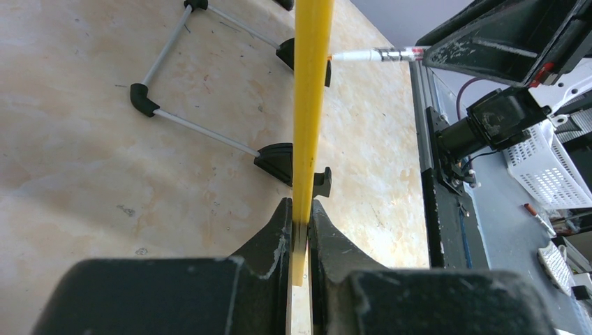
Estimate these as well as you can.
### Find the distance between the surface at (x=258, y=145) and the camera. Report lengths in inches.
It's about 10.5 in away.

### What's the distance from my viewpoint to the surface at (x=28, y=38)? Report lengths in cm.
It's roughly 18.1 cm from the lens.

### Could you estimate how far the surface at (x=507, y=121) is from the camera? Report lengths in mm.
Looks like 444 mm.

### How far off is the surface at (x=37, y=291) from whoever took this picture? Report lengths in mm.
It's 136 mm away.

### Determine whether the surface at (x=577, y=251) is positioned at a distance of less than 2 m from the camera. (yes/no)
Yes.

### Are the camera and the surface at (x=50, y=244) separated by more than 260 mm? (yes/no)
No.

